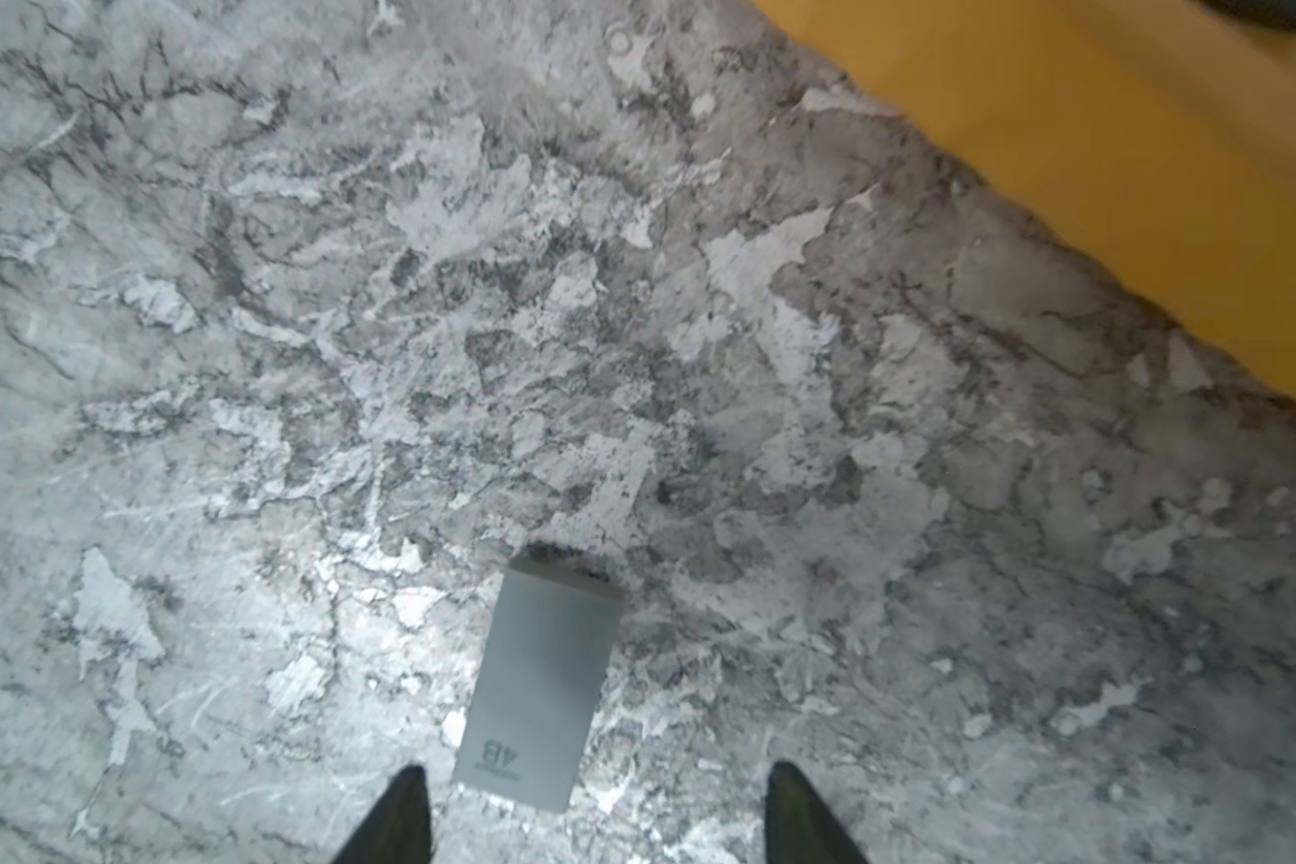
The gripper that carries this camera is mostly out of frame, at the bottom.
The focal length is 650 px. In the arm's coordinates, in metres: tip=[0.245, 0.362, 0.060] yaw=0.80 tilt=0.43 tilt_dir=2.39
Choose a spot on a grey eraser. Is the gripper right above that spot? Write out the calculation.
Grey eraser: pixel (543, 662)
Where the gripper would land: (608, 696)
Gap right in the picture ≈ -0.014 m
Gap up in the picture ≈ 0.007 m
Picture right, in the arm's axes = (cos(yaw), sin(yaw)) = (cos(0.80), sin(0.80)) = (0.697, 0.717)
Picture up, in the arm's axes = (-sin(yaw), cos(yaw)) = (-0.717, 0.697)
Move = gap right × picture right + gap up × picture up = -0.014 × (0.697, 0.717) + 0.007 × (-0.717, 0.697) = (-0.015, -0.005) m
Goal = tip + move = (0.245, 0.362) + (-0.015, -0.005) = (0.230, 0.357) m
Distance to move = √((-0.015)² + (-0.005)²) = 0.016 m
Lined up (within 0.02 m)? 0.016 < 0.02, so yes
